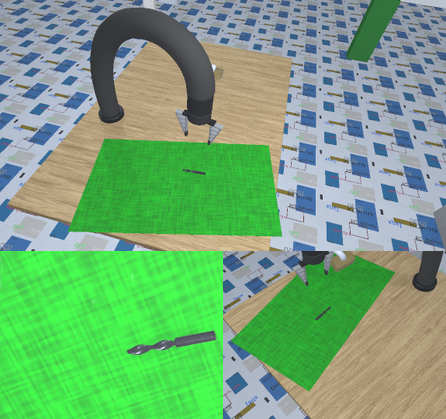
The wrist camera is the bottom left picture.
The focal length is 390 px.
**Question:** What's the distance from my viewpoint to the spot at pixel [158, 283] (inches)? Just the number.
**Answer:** 12.5

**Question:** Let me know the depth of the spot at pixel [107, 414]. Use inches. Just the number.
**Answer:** 14.3

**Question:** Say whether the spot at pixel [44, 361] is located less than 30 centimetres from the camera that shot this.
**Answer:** No

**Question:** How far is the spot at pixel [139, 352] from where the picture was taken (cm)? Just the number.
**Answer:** 33.2

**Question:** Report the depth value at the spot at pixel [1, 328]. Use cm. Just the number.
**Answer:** 35.4

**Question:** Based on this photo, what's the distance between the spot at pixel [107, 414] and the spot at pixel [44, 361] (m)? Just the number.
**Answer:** 0.075

